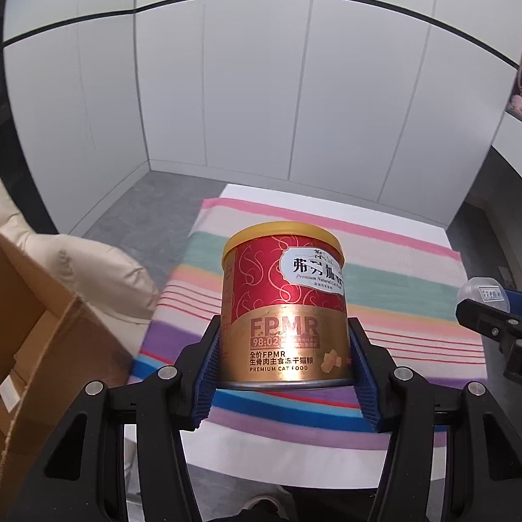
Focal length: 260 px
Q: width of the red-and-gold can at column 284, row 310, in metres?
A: Around 0.049m.
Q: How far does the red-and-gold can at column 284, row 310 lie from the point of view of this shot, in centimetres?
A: Around 8.6cm.
